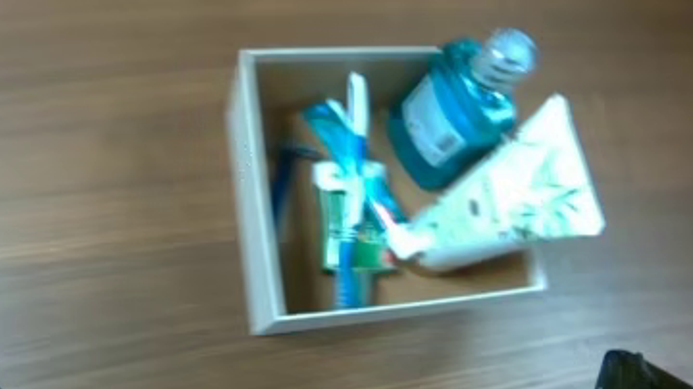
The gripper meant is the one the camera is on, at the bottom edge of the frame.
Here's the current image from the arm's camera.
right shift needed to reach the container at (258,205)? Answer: nope
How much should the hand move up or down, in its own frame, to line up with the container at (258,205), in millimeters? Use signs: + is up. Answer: -130
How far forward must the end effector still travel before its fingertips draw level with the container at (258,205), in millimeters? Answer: 275
